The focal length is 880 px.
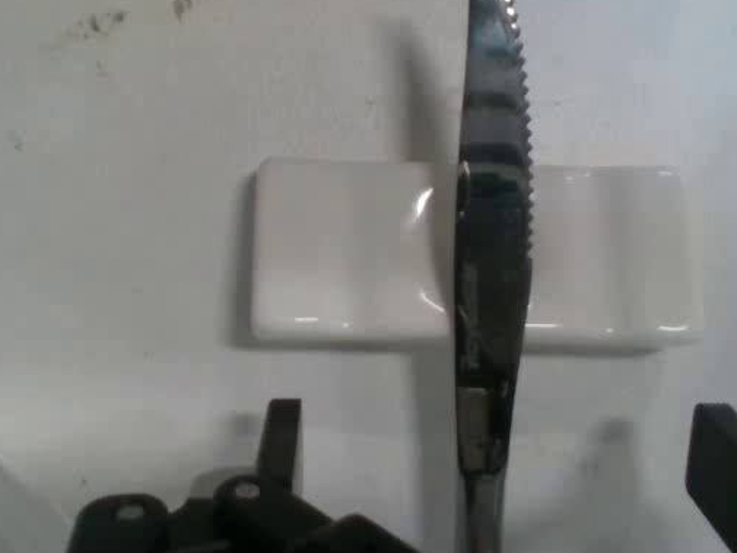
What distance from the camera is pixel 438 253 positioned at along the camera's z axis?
0.650 ft

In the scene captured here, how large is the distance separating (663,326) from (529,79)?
66mm

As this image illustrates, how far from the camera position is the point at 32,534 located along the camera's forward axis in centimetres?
17.8

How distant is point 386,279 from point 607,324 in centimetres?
5.0

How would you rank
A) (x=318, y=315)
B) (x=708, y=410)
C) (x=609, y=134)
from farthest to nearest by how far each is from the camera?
(x=609, y=134) > (x=318, y=315) > (x=708, y=410)

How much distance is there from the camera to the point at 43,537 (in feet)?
0.583

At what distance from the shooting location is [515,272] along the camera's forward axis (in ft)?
0.625

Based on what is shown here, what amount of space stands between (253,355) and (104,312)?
0.035m

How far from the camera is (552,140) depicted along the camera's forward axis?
0.214 metres

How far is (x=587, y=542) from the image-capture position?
208 mm

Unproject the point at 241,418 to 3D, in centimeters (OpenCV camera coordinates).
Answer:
(-2.9, 3.3, 20.2)

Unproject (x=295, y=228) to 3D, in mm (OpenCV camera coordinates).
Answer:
(-16, -11, 196)

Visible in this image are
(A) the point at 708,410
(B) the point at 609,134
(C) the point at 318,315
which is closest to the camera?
(A) the point at 708,410

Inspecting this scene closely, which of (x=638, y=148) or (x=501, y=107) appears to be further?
(x=638, y=148)

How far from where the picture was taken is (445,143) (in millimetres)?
211

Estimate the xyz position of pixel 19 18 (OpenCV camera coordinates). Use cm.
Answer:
(-8.1, -6.0, 20.3)

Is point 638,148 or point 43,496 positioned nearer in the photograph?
point 43,496

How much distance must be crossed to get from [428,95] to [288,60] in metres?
0.034

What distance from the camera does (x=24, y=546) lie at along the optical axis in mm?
180

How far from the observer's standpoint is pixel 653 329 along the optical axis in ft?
0.659

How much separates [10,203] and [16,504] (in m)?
0.068

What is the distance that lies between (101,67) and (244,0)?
1.46 inches
